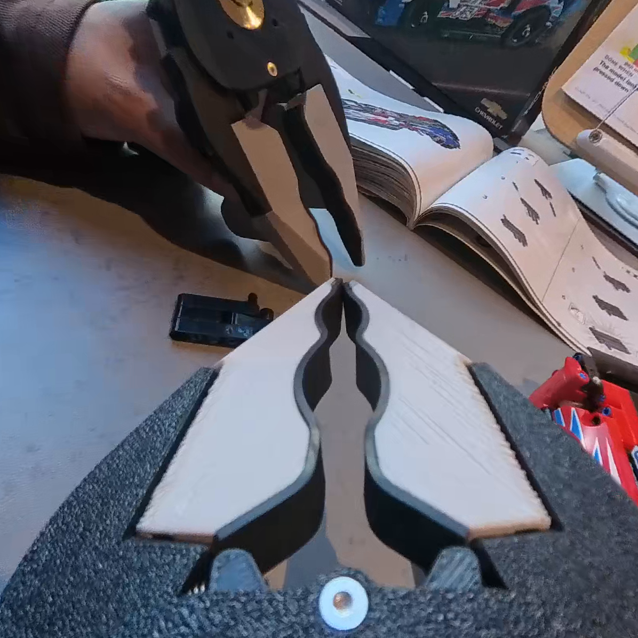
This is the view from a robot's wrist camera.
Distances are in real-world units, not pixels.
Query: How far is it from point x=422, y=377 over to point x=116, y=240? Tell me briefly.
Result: distance from point x=422, y=377 to point x=116, y=240 is roughly 19.4 centimeters
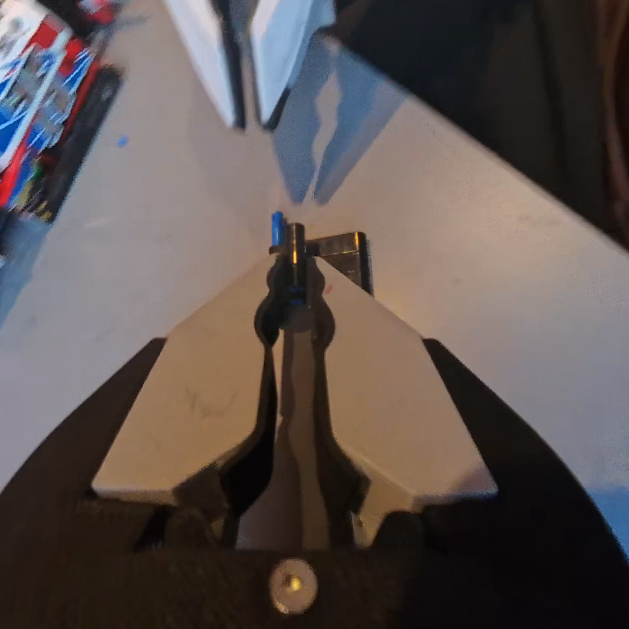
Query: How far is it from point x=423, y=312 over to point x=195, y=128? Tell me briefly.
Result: distance from point x=423, y=312 to point x=195, y=128 is roughly 14.5 centimeters
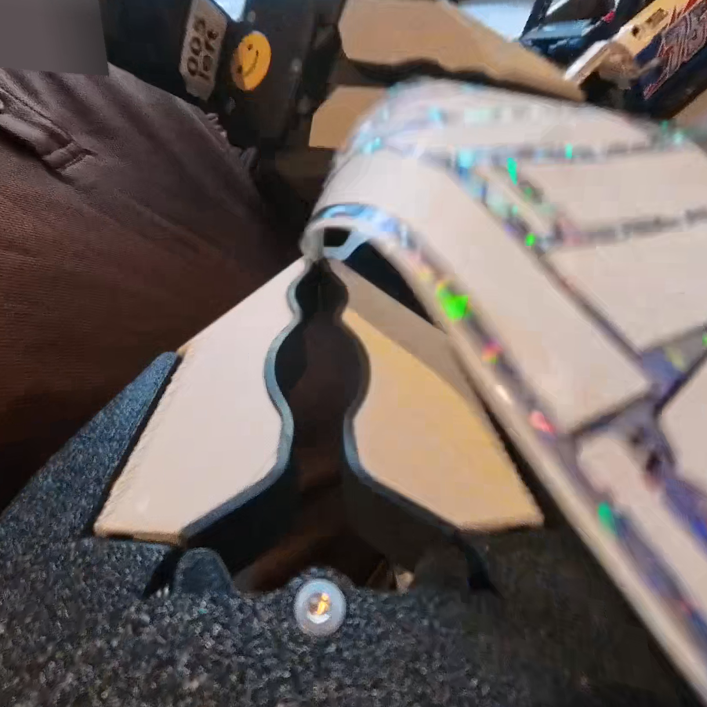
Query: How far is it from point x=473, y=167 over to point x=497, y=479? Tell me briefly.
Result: distance from point x=473, y=167 to point x=497, y=479 is roughly 6.7 centimeters
